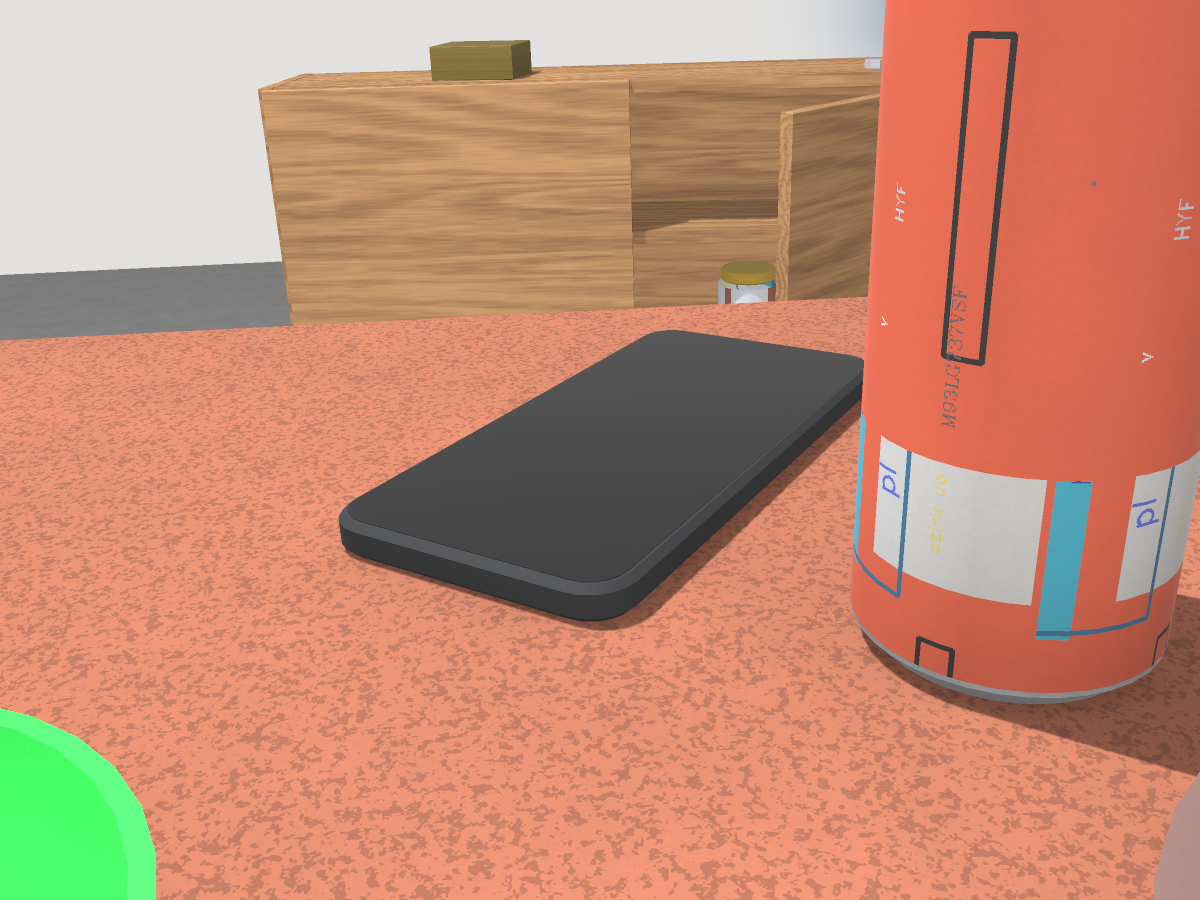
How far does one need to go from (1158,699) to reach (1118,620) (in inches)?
0.79

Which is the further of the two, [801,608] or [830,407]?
[830,407]

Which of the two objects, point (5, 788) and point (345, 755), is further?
point (345, 755)

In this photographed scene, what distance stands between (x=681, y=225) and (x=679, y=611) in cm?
128.8

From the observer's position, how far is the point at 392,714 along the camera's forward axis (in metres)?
0.191

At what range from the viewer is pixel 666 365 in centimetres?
32.1

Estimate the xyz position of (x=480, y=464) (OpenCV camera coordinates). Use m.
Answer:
(-0.027, 0.003, 0.263)

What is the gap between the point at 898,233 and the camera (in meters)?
0.172

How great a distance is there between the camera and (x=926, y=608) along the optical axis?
7.31 inches

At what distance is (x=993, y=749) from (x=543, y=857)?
71 millimetres

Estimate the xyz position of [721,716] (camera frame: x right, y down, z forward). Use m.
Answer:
(0.020, 0.043, 0.188)

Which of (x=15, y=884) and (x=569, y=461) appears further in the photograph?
(x=569, y=461)

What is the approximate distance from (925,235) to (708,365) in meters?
0.154

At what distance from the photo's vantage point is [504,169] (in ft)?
4.608

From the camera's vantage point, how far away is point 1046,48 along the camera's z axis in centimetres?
14.7

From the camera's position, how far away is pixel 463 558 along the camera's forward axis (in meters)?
0.224

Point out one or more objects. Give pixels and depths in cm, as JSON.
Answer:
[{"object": "phone", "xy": [607, 473], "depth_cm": 25.6}]

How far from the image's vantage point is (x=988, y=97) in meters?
0.153
